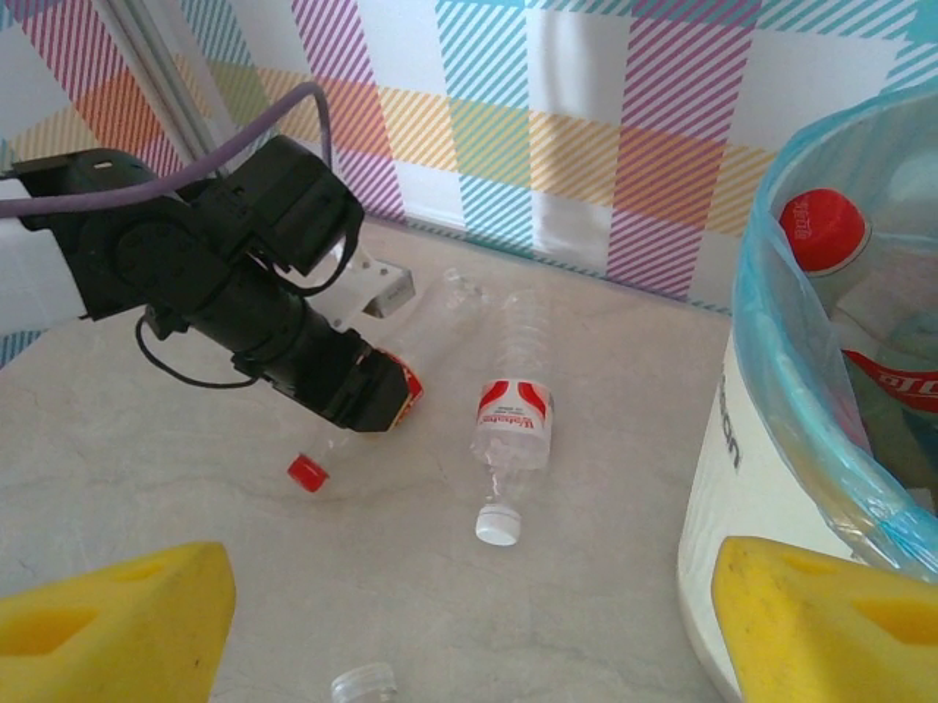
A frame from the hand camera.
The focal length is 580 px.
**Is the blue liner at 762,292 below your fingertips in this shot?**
No.

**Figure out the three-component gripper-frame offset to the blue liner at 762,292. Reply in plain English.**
9.6 centimetres to the right, 0.8 centimetres up and 10.9 centimetres forward in the hand's frame.

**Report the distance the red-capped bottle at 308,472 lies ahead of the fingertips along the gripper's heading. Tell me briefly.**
The red-capped bottle at 308,472 is 30.2 centimetres ahead.

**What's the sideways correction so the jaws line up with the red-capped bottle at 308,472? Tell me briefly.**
Estimate: 12.6 centimetres to the left.

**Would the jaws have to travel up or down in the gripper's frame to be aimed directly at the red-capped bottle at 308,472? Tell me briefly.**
You'd move down.

